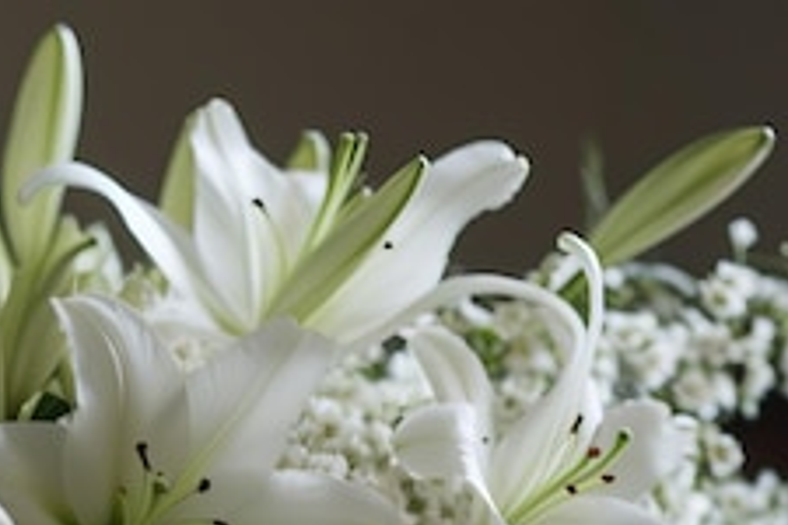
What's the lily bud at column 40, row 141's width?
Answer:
Roughly 0.02 m
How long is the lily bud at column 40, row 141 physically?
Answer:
Roughly 0.08 m
